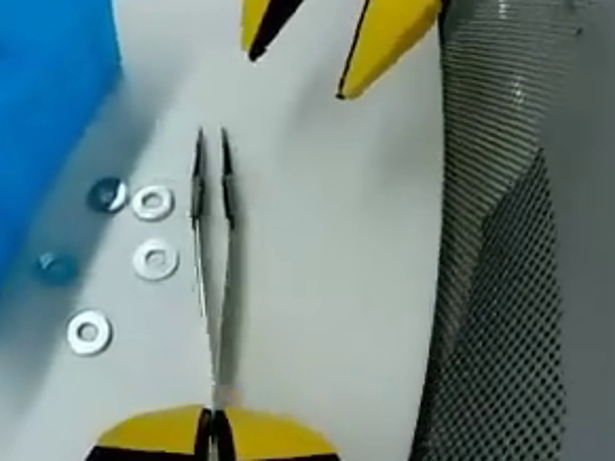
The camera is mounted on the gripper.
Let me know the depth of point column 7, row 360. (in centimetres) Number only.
12.1
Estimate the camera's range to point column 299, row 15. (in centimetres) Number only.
22.5
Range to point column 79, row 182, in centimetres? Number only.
15.7
